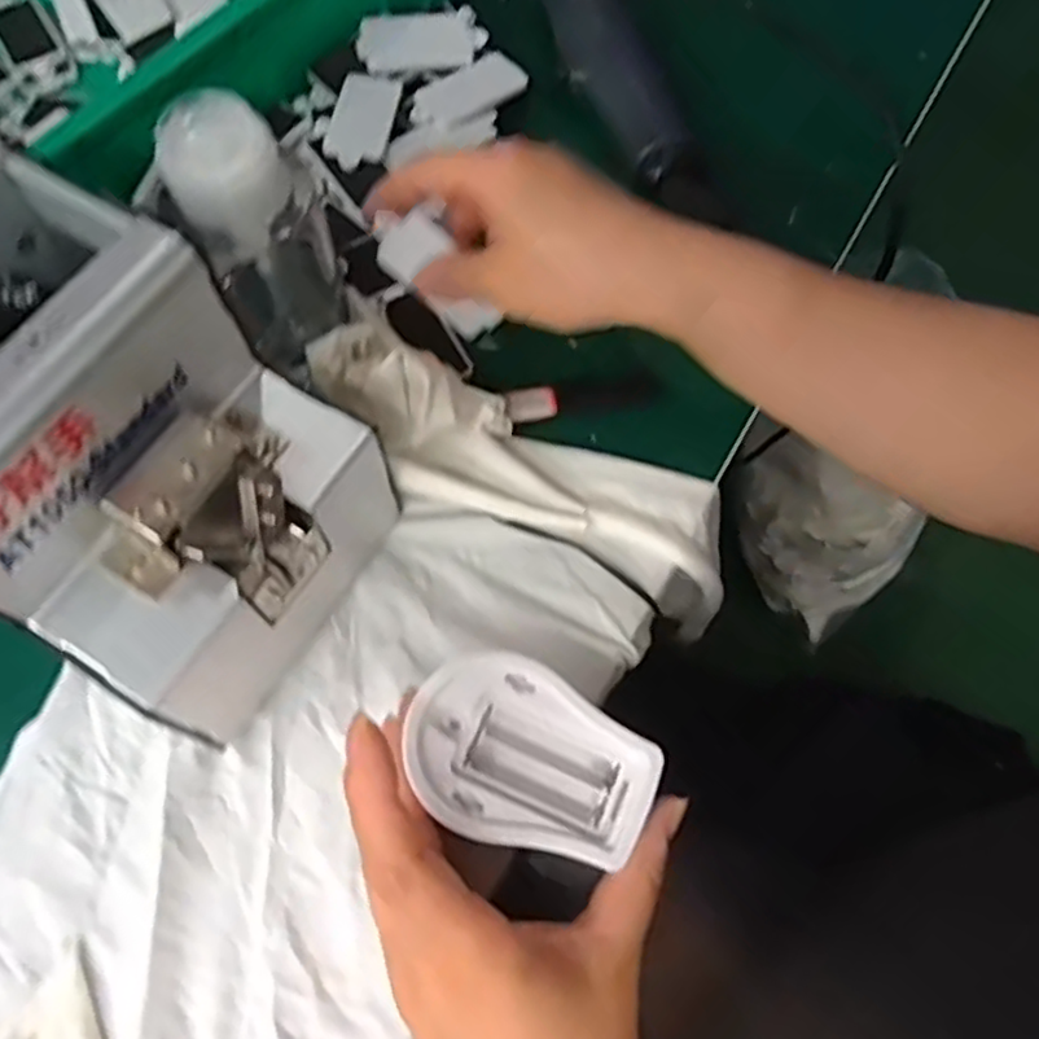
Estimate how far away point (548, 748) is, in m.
0.277
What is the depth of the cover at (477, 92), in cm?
46.2
